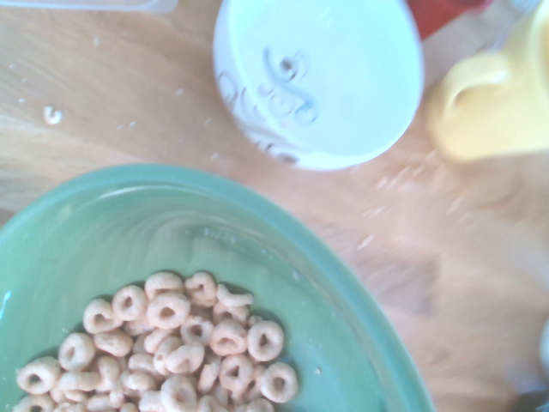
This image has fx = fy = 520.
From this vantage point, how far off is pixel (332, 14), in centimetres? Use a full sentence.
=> Pixel (332, 14) is at a depth of 35.9 cm.
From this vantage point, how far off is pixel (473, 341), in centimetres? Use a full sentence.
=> Pixel (473, 341) is at a depth of 41.8 cm.
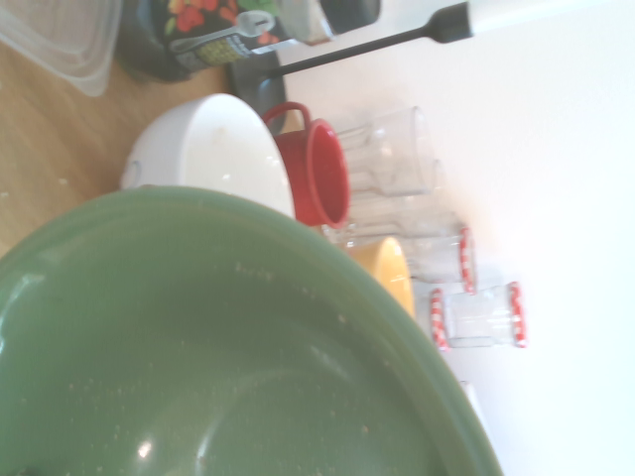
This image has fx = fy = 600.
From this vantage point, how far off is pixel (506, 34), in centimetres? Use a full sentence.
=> Pixel (506, 34) is at a depth of 58.9 cm.
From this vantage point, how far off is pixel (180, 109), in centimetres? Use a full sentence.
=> Pixel (180, 109) is at a depth of 33.4 cm.
